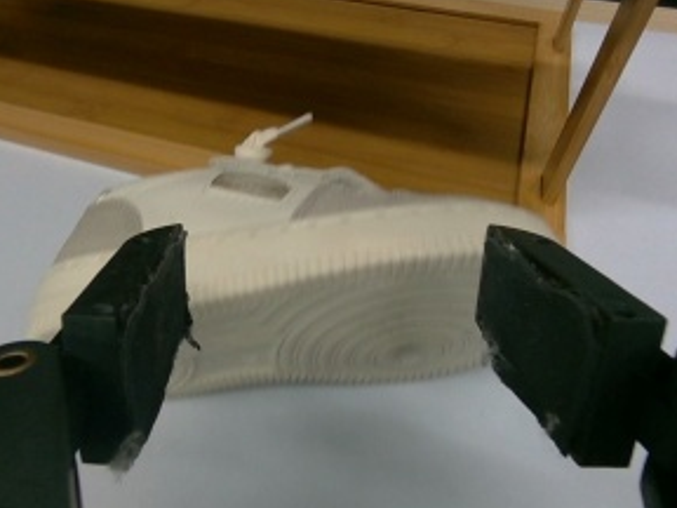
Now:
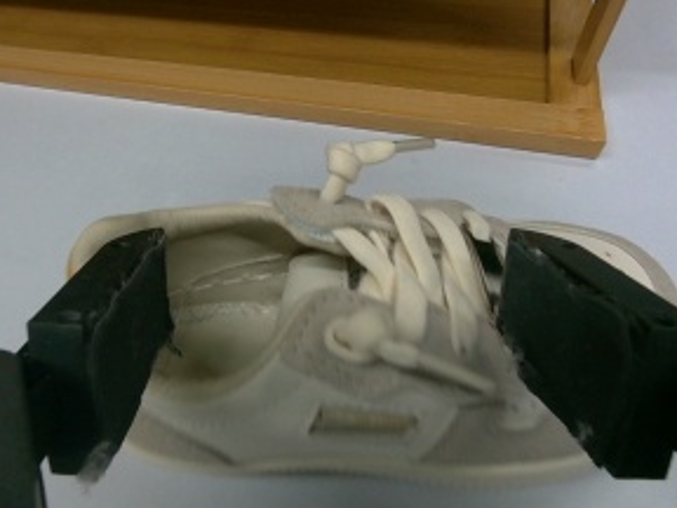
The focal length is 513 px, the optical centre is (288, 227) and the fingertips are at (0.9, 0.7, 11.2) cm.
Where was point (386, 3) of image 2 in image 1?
[372, 96]
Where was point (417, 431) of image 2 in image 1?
out of view
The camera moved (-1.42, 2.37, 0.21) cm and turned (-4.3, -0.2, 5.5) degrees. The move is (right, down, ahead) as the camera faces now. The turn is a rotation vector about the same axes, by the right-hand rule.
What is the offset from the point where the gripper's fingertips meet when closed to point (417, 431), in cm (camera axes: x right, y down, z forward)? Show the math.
Match in image 1: out of view, so can't triangulate
Depth ≈ 10.6 cm
Right of the camera = (x − centre x) × depth / focal length = (417 − 288) × 10.6 / 513 = 2.7 cm
Down from the camera = (y − centre y) × depth / focal length = (431 − 227) × 10.6 / 513 = 4.2 cm
Offset = (right, down, depth) − fingertips = (2.7, 4.2, 10.6) − (0.9, 0.7, 11.2) = (1.8, 3.5, -0.6) cm
Between the fingers? no
